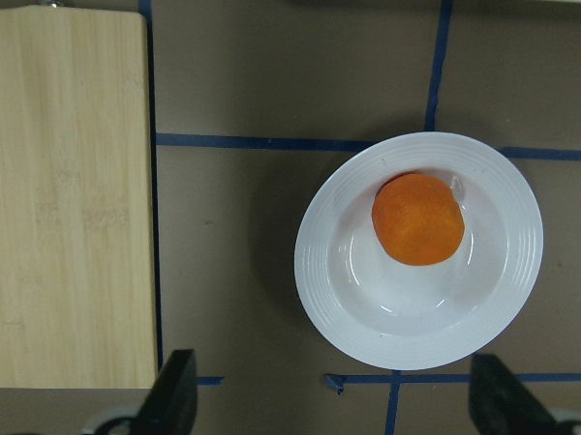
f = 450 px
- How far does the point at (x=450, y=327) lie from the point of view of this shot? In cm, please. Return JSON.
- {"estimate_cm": 43.3}
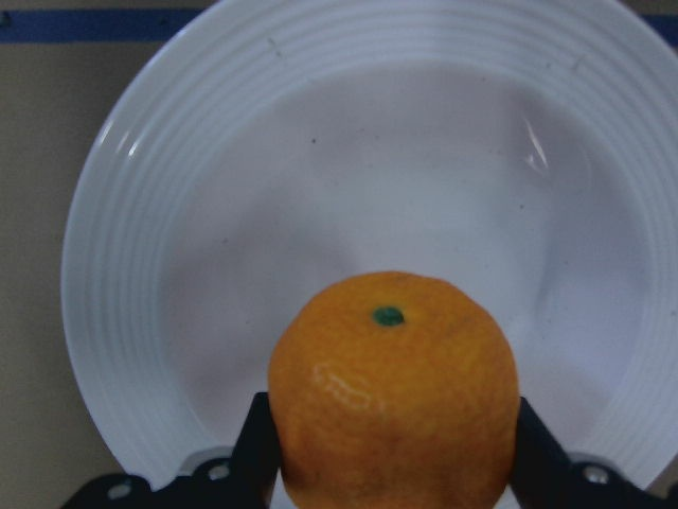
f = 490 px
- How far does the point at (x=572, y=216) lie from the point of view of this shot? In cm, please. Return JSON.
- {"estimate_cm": 17.1}
